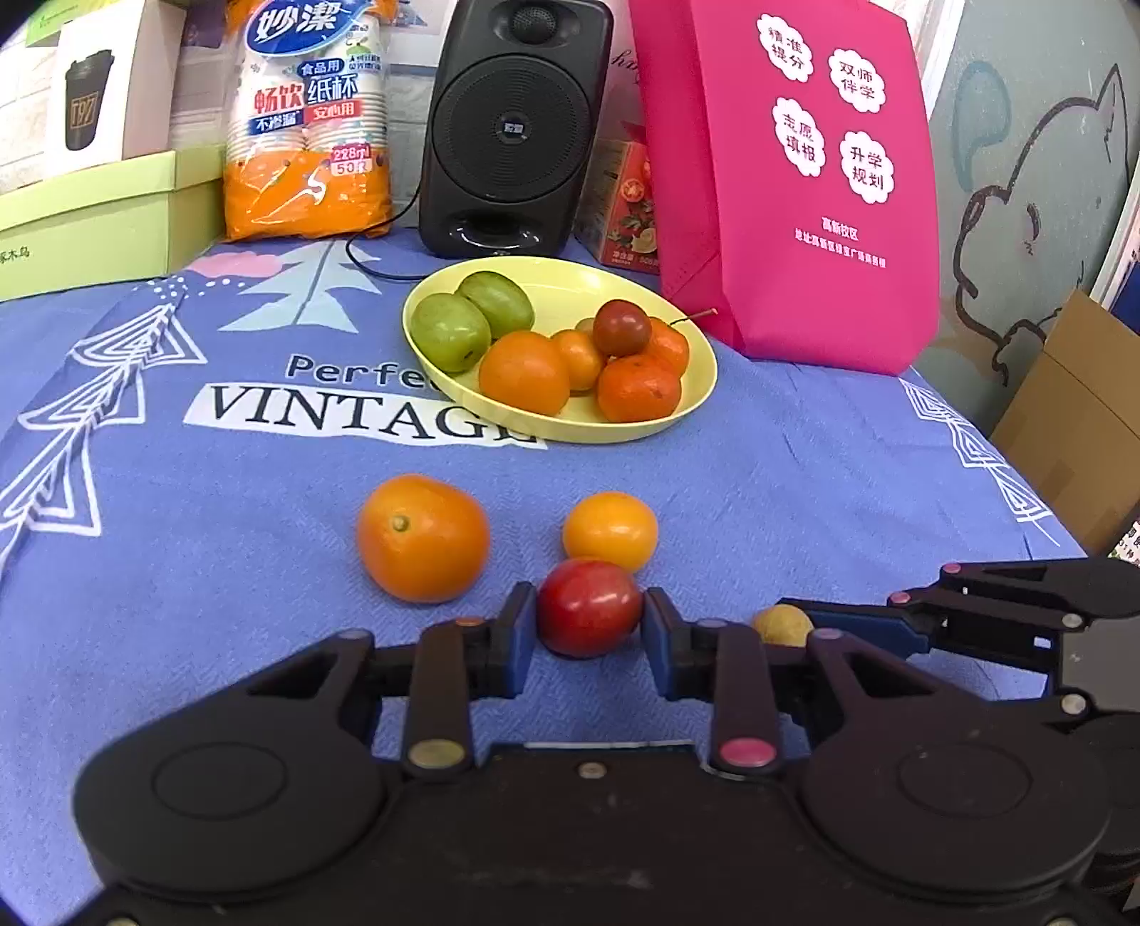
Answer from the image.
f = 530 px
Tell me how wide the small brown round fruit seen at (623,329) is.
29 mm
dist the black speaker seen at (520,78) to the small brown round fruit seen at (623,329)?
228 mm
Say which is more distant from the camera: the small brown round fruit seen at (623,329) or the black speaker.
the black speaker
